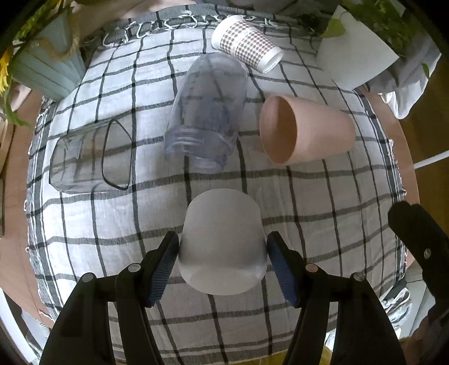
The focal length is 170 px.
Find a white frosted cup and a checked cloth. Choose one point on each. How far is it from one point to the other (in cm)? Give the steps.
White frosted cup: pixel (222, 257), depth: about 8.9 cm
Checked cloth: pixel (328, 207), depth: about 18.6 cm
Offset across the image: about 13.3 cm
Depth offset = 18.6 - 8.9 = 9.7 cm
Straight-line distance = sqrt(offset across the image^2 + depth offset^2) = sqrt(13.3^2 + 9.7^2) = 16.5 cm
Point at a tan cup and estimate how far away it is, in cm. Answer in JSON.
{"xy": [300, 129], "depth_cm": 12.4}
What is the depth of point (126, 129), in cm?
18.0
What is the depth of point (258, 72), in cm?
21.3
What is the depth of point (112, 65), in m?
0.20
